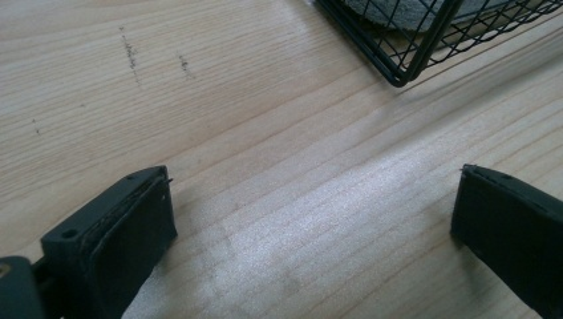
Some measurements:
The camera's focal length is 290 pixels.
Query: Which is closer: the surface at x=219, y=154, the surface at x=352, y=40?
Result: surface at x=219, y=154
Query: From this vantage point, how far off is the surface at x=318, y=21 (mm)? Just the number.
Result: 143
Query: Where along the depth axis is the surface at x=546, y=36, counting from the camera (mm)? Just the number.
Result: 137
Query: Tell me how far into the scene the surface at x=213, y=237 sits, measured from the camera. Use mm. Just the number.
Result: 97
